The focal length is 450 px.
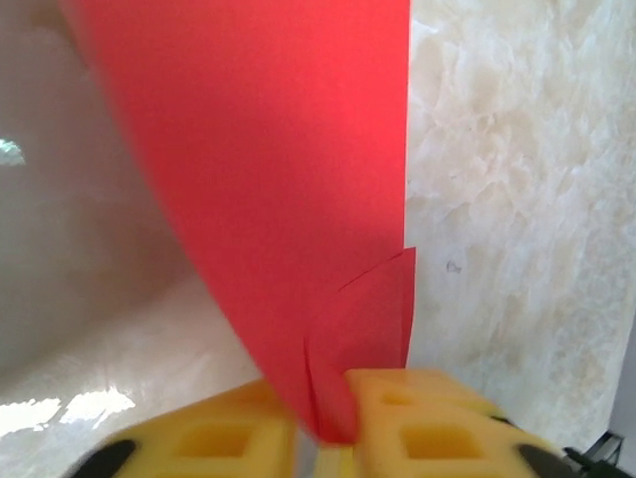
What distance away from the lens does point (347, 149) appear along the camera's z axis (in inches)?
5.75

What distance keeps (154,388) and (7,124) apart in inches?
2.85

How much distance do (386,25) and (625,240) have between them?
0.390 m

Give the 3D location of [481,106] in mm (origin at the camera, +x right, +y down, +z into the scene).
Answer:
(74, -59, 200)

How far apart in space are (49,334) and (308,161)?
8.0 cm

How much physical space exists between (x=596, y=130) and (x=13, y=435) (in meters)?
0.356

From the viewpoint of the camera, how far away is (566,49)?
25.0cm

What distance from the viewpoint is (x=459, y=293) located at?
8.65 inches

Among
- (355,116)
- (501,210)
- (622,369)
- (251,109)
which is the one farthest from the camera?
(622,369)

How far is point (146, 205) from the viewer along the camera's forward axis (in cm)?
10.8

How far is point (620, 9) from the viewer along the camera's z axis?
0.296m

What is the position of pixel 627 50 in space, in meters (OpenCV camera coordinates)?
(0.228, -0.138, 0.321)

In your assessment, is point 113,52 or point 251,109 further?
point 251,109

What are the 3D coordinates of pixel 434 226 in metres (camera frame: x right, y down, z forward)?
(0.050, -0.005, 0.194)

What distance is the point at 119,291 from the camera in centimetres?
10.8

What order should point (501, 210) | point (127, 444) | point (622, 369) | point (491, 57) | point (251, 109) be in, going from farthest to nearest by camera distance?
1. point (622, 369)
2. point (501, 210)
3. point (491, 57)
4. point (251, 109)
5. point (127, 444)

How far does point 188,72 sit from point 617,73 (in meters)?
0.334

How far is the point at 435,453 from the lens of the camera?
0.238ft

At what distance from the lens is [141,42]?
95 millimetres

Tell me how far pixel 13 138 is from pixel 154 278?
44mm

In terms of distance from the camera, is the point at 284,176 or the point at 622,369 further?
the point at 622,369

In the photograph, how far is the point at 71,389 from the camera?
0.106 m

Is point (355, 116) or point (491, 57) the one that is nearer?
point (355, 116)
